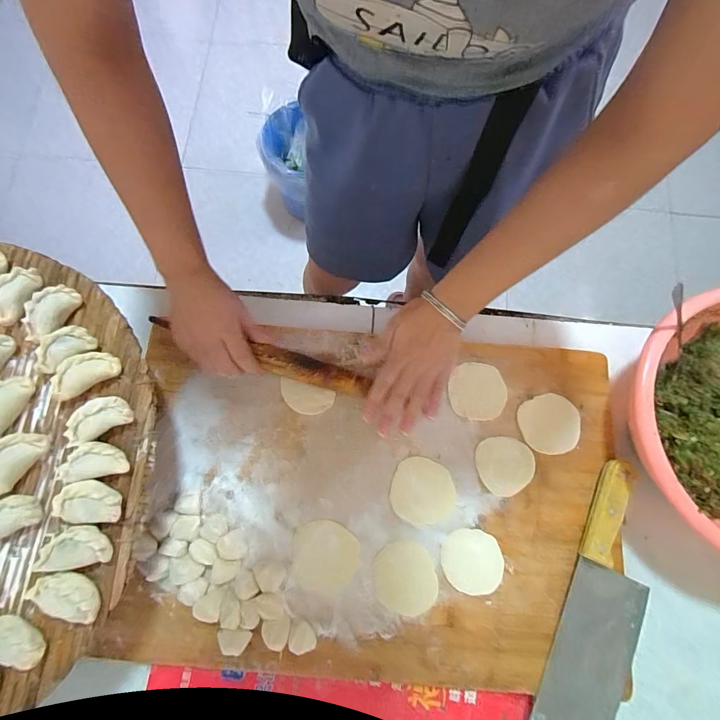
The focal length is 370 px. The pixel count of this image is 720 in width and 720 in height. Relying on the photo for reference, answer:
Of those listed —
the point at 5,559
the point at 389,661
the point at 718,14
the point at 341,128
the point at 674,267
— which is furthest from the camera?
the point at 674,267

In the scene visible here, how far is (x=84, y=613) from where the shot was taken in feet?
0.930

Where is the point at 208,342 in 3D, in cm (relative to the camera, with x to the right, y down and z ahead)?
(-16.0, -1.8, 38.6)

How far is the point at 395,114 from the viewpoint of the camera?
0.369m

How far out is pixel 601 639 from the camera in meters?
0.381

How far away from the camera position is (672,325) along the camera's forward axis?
0.389m

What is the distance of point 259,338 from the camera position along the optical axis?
1.369 feet

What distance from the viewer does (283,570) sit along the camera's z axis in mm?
389

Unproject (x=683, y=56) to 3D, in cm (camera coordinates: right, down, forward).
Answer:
(20.1, -18.9, 22.8)

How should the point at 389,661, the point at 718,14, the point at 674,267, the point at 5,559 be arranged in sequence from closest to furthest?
the point at 718,14, the point at 5,559, the point at 389,661, the point at 674,267

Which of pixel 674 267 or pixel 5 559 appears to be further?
pixel 674 267

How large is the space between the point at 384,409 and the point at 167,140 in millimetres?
346

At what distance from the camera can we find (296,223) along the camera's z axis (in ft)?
4.223

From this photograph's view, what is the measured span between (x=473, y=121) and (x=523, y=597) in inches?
19.35

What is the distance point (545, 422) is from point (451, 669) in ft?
0.917

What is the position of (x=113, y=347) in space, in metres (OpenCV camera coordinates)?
(-0.234, -0.012, 0.348)

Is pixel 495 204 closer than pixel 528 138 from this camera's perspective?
No

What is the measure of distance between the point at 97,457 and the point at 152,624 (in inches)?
8.49

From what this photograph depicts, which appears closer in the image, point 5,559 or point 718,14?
point 718,14

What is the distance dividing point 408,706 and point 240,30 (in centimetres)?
193.5

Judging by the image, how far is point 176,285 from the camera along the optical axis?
0.398 metres

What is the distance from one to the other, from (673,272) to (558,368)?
1317 mm

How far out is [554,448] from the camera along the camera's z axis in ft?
1.392
